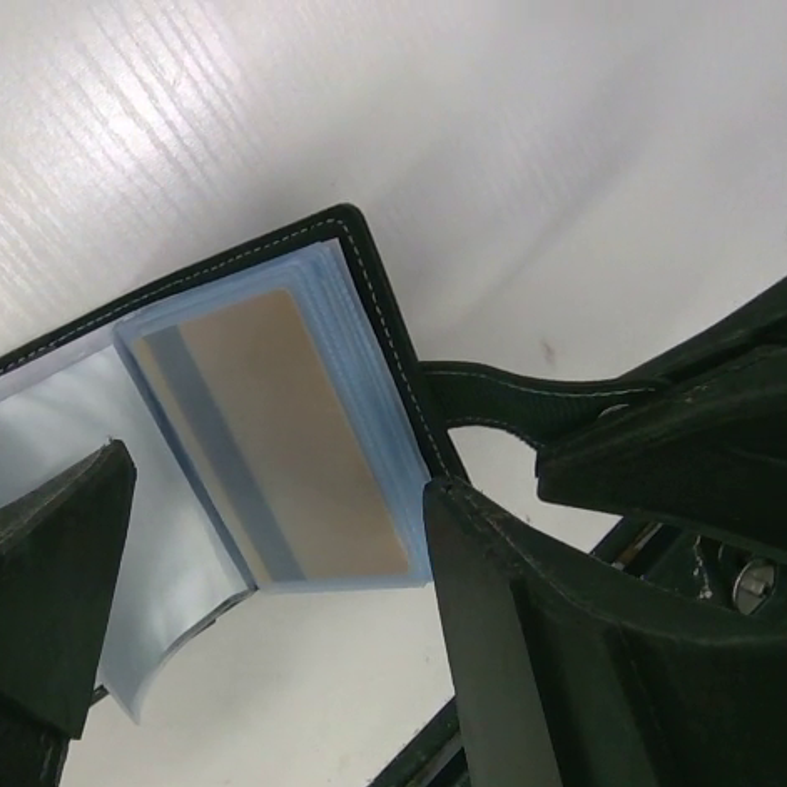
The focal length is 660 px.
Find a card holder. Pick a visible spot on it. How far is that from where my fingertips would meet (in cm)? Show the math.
Where the fingertips would meet: at (277, 491), depth ≈ 14.9 cm
Card holder: at (254, 376), depth ≈ 16.9 cm
Forward = object depth - fingertip depth = 16.9 - 14.9 = 2.0 cm
Right of the fingertips ≈ -0.7 cm
Down from the fingertips ≈ -2.7 cm
Straight-line distance = sqrt(forward^2 + right^2 + down^2) = sqrt(2.0^2 + (-0.7)^2 + (-2.7)^2) = 3.4 cm
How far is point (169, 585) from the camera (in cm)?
20.2
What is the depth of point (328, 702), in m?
0.236
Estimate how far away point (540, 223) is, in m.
0.237
